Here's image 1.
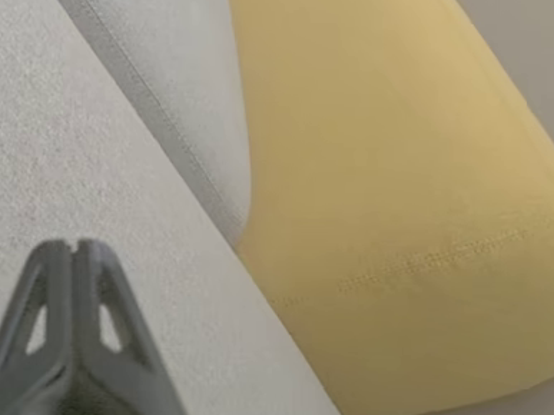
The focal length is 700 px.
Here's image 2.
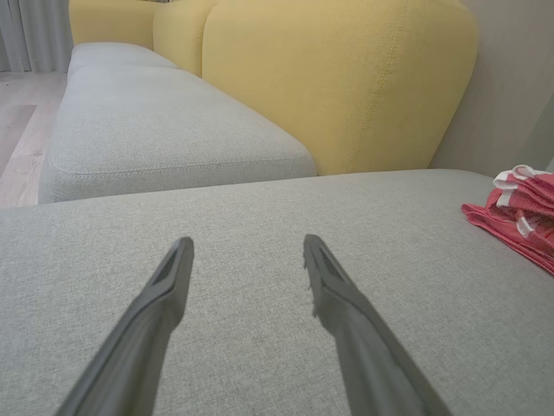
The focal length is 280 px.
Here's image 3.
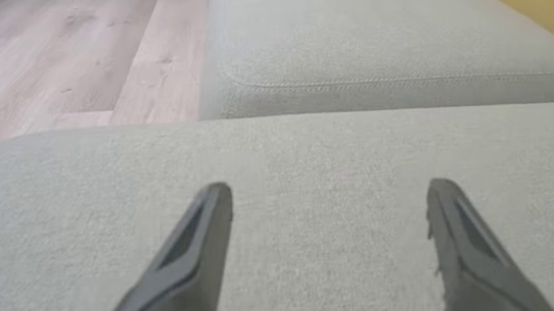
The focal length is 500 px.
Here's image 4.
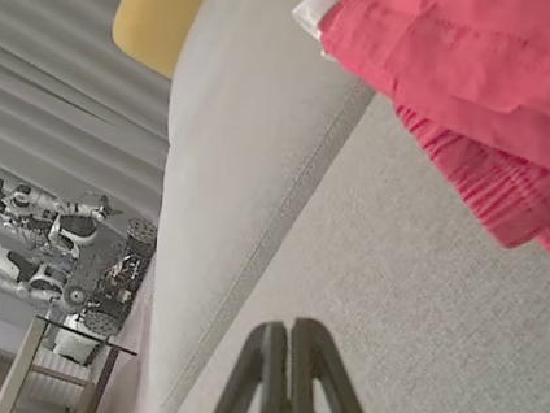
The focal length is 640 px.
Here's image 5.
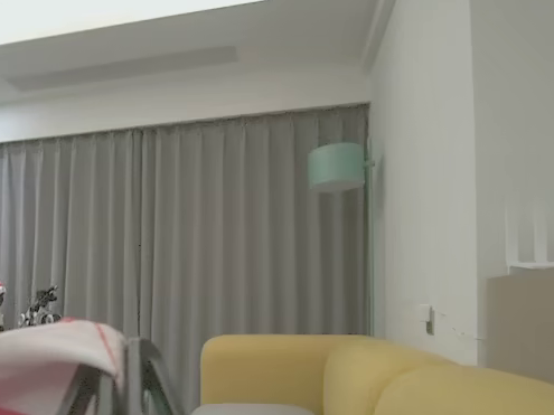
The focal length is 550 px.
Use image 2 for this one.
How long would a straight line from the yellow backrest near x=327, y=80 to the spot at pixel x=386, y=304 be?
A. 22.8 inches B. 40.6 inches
A.

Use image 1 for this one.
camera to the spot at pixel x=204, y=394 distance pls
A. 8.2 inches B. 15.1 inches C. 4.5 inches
B.

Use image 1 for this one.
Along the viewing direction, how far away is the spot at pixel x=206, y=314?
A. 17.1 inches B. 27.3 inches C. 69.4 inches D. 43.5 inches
A.

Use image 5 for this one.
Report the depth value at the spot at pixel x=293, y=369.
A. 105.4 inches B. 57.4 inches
A.

